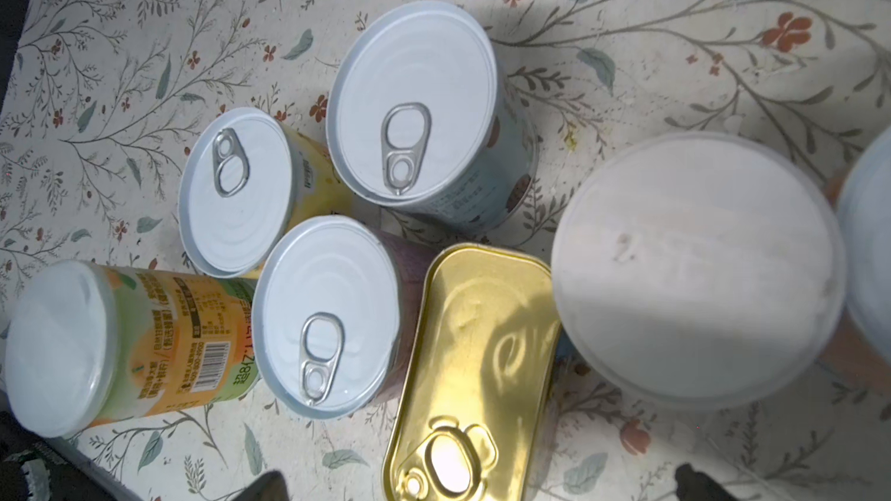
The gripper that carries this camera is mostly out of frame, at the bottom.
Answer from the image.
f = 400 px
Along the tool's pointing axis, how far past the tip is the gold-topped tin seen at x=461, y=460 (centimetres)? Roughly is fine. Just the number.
4

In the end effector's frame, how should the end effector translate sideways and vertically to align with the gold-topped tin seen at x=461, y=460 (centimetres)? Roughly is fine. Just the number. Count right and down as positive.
(-1, 3)

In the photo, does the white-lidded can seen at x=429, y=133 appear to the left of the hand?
Yes.

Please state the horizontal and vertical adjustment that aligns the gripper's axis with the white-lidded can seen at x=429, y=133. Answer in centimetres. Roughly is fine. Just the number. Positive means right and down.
(-2, -6)

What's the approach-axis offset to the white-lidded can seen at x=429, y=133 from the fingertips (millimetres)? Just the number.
92

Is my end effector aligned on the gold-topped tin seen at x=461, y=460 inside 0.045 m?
Yes.

